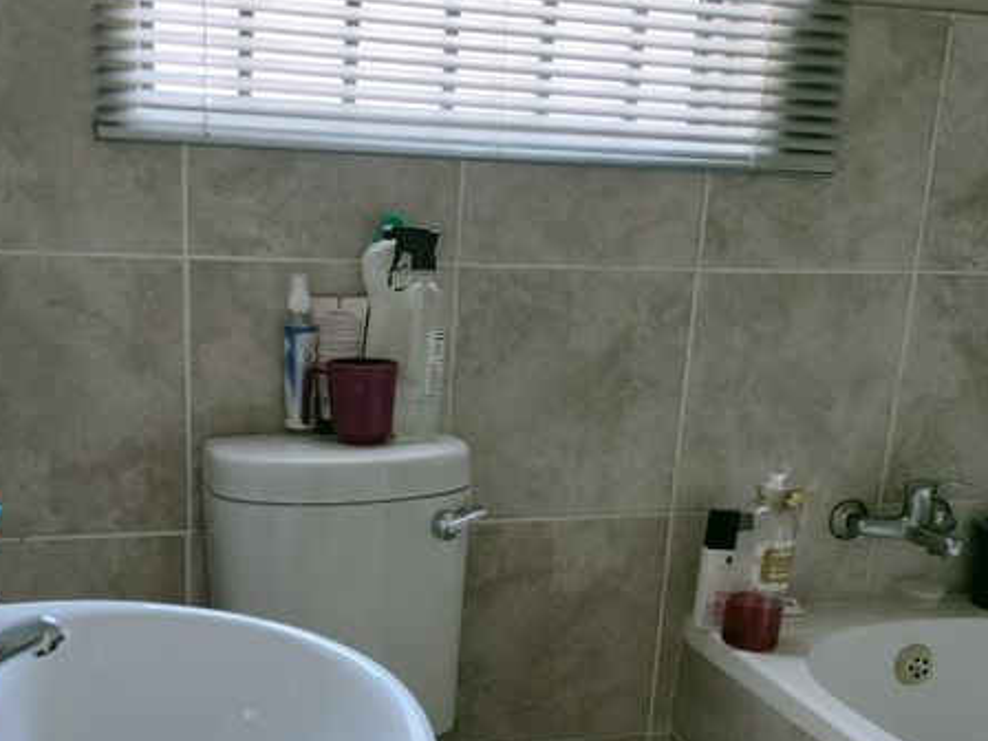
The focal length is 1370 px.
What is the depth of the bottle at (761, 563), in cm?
194.7
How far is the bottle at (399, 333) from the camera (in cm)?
170.2
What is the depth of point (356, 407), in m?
1.65
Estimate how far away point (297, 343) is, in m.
1.69
